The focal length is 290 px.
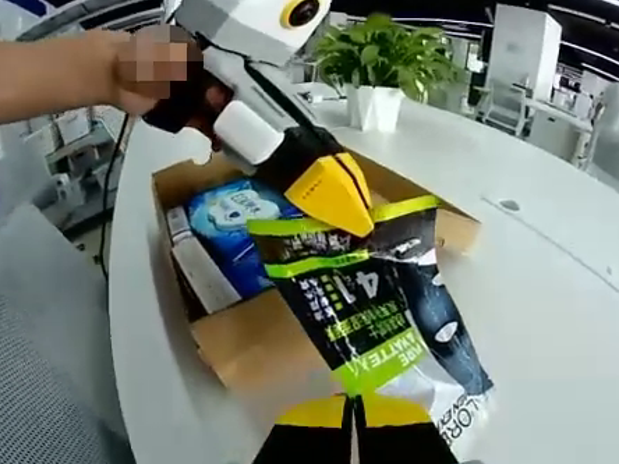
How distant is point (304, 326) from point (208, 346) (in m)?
0.073

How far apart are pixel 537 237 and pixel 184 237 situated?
48.9 cm

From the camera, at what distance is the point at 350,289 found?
145 millimetres

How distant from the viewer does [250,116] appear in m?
0.129

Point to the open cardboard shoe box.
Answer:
[241, 340]

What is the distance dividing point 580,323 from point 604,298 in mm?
87

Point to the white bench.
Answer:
(604, 354)

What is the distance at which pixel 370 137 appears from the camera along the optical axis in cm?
70.7

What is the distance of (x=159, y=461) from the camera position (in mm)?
153

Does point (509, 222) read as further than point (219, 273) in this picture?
Yes

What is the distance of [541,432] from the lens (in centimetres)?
13.7

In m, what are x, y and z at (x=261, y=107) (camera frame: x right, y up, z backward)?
(-0.025, 0.060, -0.133)

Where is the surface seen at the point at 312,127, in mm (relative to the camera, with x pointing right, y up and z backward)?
(1, 62, -169)

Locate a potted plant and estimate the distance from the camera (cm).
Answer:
(381,68), 62.7 cm

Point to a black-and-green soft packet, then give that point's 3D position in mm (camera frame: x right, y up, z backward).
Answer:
(374, 305), at (33, -38, -144)

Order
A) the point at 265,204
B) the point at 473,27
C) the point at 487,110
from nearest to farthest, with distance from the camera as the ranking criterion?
the point at 265,204 → the point at 487,110 → the point at 473,27

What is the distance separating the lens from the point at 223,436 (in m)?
0.174

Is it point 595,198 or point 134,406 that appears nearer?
point 134,406

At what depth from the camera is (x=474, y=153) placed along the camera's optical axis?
2.067ft

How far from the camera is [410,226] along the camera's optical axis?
16.0 cm

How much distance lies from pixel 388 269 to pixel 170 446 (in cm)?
21.1
